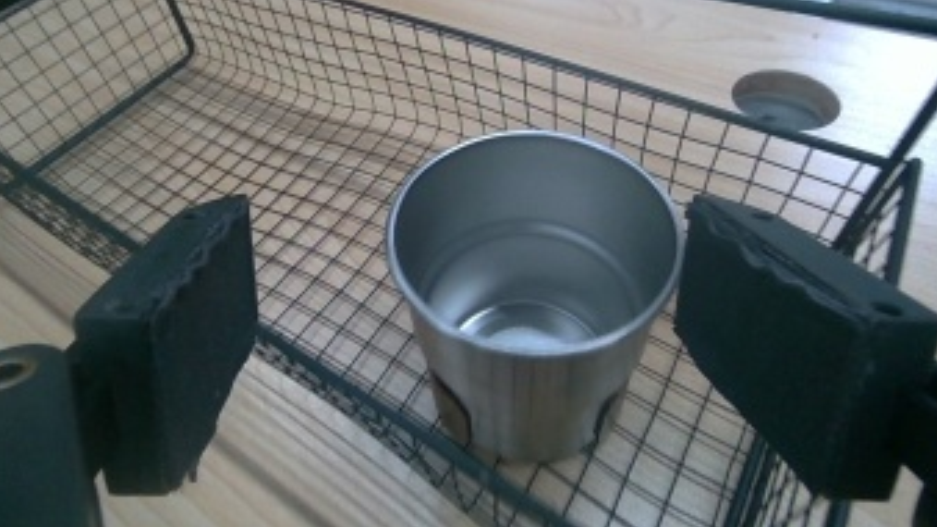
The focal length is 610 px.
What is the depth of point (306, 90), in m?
0.36
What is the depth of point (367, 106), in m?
0.34
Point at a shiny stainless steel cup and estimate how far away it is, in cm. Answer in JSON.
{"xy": [536, 234], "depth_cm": 21.8}
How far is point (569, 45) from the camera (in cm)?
36.5
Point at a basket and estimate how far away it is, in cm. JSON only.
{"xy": [181, 81], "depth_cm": 38.3}
